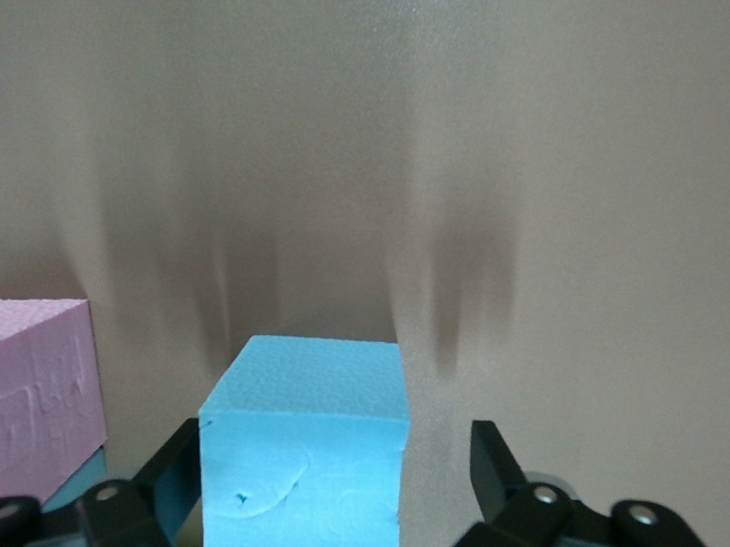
In this image, the pink cube sits on the gripper's left.
Measured in the wrist cam image, the pink cube's vertical distance from the end effector's aim line is 0.6 inches up.
To aim the arm at the blue block at (305, 422), jog it 0.3 inches left and 1.1 inches up.
